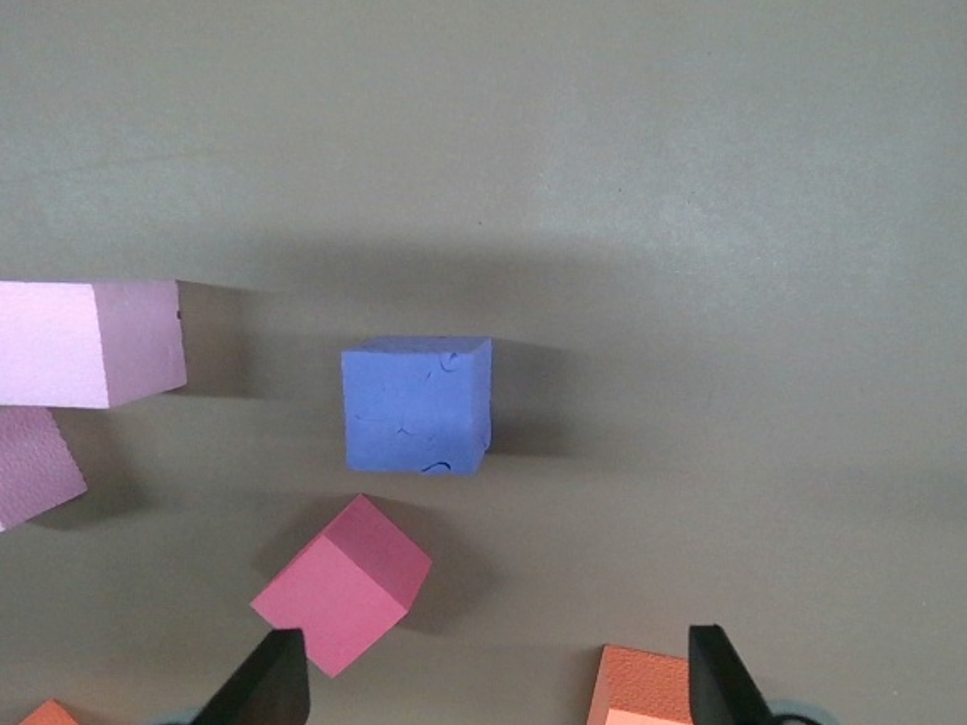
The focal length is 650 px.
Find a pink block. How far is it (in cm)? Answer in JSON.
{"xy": [354, 582], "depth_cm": 32.8}
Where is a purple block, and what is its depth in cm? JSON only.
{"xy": [39, 471], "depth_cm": 36.0}
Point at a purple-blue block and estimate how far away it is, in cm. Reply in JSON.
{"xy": [416, 392], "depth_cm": 30.4}
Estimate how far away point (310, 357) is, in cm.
36.3
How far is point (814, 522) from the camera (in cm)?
36.8
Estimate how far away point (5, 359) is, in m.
0.304
